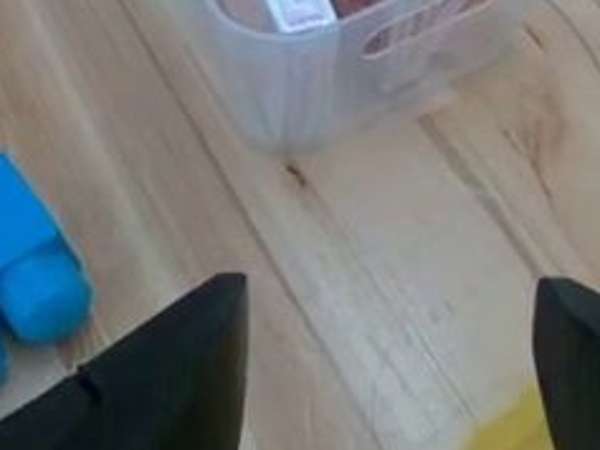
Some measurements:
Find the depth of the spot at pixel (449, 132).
31.9 centimetres
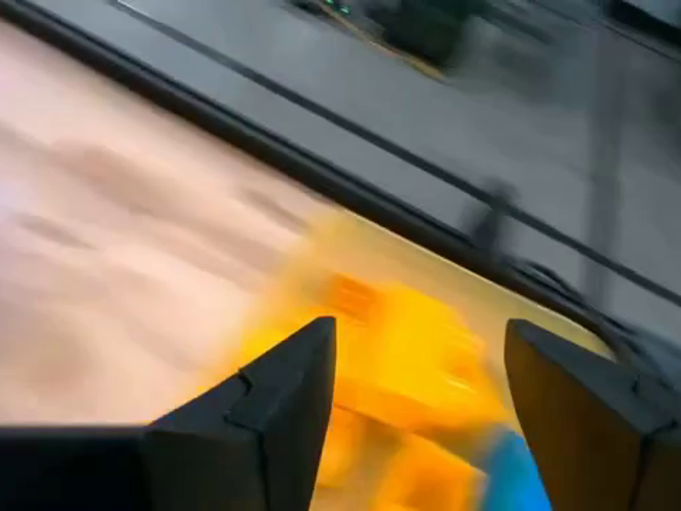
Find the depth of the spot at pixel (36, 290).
26.9 centimetres
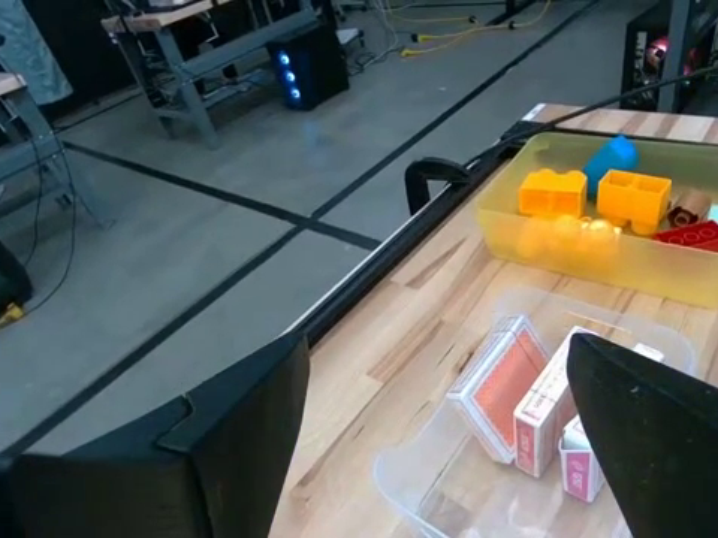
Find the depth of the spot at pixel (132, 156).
379.1 centimetres
